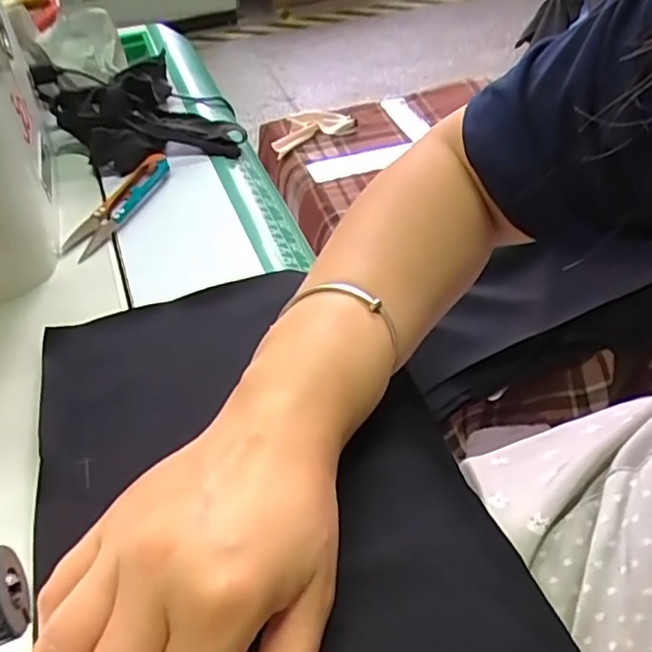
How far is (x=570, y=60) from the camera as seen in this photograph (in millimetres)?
270

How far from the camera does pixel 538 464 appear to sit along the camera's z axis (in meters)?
0.448

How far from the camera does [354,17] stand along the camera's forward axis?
217.7 cm

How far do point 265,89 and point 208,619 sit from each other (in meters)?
1.916

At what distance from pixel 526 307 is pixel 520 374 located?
72mm

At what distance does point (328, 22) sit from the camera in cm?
216.4

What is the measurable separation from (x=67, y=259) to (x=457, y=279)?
228 mm

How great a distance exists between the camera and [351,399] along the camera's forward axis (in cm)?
24.9

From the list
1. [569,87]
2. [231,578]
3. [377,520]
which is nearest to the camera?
[231,578]

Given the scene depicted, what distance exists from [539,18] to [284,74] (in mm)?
823

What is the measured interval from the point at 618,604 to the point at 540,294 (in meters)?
0.348

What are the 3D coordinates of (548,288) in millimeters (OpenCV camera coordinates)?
(235, -39, 637)

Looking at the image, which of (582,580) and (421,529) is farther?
(582,580)

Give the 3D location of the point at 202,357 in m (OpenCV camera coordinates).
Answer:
(-0.063, 0.016, 0.310)

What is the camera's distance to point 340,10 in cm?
221.0

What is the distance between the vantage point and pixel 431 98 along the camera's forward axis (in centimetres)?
101.6

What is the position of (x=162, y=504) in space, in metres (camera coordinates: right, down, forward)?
(-0.056, 0.061, 0.205)

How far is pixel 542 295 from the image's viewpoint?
63.6 centimetres

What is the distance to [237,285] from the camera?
339 millimetres

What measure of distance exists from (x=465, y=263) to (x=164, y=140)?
0.775ft

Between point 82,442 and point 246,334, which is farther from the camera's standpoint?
point 246,334

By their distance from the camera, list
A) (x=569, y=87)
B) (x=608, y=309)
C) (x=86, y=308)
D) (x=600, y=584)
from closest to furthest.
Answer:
(x=569, y=87) < (x=86, y=308) < (x=600, y=584) < (x=608, y=309)

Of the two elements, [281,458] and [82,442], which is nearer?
[281,458]
